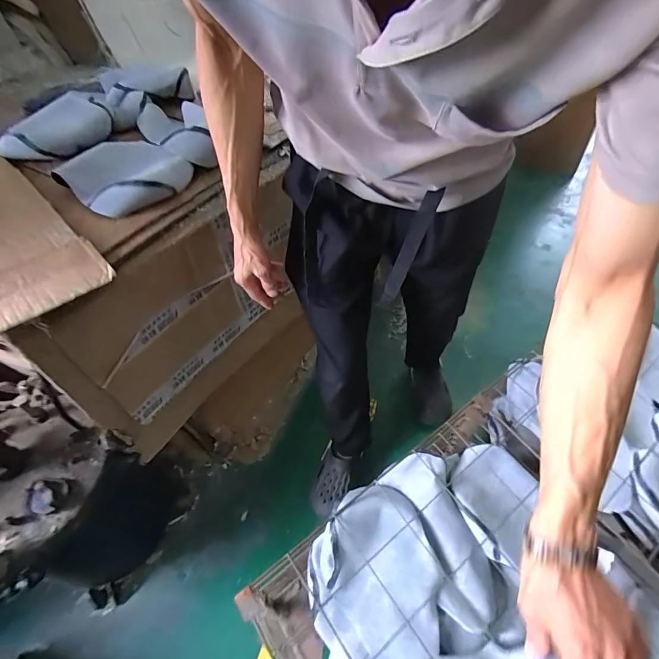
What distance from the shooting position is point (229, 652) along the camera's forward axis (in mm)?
882

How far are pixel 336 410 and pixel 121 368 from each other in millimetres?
451

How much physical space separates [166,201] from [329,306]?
0.372m

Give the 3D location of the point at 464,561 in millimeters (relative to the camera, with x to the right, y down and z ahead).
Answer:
(241, 416, 669)

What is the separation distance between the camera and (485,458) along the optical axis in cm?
75.7

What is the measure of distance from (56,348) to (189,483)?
0.691m

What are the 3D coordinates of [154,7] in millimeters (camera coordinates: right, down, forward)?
(-557, -1025, 1187)

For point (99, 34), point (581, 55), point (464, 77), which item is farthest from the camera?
point (99, 34)

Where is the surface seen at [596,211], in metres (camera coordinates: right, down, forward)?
(0.204, -0.090, 0.285)

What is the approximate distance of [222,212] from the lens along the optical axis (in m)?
0.746

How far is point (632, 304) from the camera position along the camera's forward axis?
0.308 m

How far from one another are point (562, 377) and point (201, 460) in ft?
3.410

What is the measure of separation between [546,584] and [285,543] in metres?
0.839

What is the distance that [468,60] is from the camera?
23.6cm

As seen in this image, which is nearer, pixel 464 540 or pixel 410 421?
pixel 464 540

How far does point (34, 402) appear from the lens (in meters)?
0.764

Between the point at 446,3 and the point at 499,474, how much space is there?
2.518 ft

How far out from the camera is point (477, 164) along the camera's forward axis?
0.456m

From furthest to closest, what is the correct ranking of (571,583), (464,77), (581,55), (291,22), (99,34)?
(99,34), (571,583), (291,22), (464,77), (581,55)

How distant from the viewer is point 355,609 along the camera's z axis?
662 mm

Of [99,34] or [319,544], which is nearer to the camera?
[319,544]

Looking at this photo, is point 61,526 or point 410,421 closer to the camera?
point 61,526

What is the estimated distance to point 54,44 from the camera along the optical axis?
1075 mm
